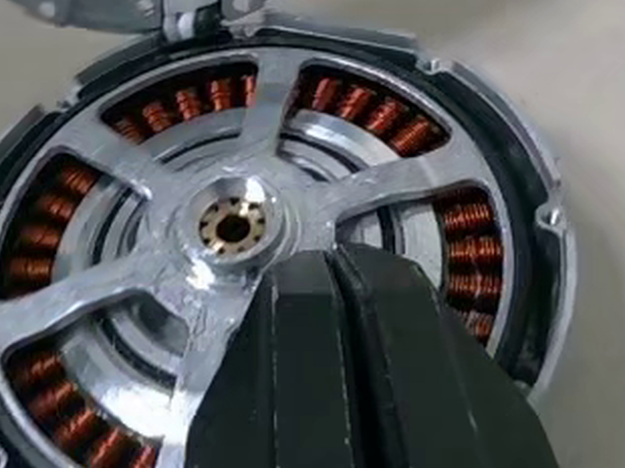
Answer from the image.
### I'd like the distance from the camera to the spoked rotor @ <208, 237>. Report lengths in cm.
Approx. 11.4 cm.

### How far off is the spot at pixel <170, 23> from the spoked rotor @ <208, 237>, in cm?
Approx. 3.8 cm.

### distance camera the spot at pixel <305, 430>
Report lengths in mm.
Approx. 65 mm.

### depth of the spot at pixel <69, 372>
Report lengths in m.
Approx. 0.112 m.

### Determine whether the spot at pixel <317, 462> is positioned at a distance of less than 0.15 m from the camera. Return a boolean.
True

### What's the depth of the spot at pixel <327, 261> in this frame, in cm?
Approx. 9.4 cm.

